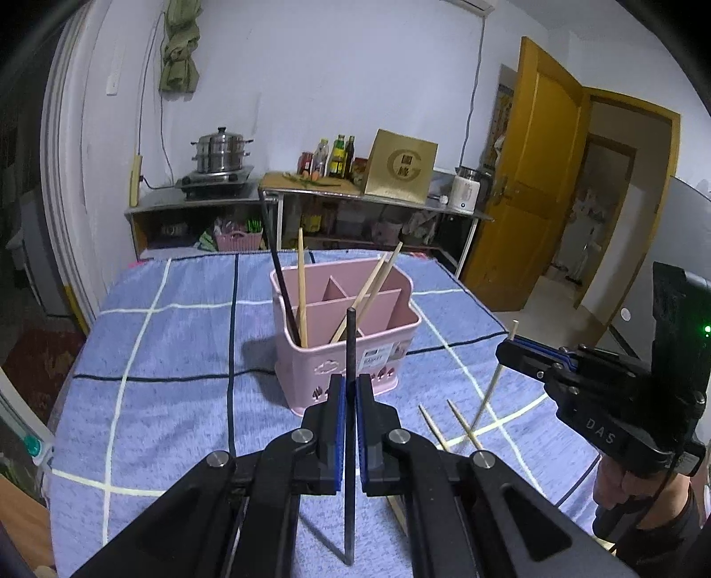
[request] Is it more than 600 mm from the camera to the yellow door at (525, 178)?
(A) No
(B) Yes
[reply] (B)
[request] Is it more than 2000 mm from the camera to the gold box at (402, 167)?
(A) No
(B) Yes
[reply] (A)
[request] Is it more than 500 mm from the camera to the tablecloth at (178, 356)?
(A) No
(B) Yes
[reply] (A)
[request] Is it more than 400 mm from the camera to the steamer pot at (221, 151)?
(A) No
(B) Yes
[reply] (B)
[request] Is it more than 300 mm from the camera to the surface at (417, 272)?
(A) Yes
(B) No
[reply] (A)
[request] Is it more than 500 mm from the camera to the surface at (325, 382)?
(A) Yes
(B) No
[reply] (B)
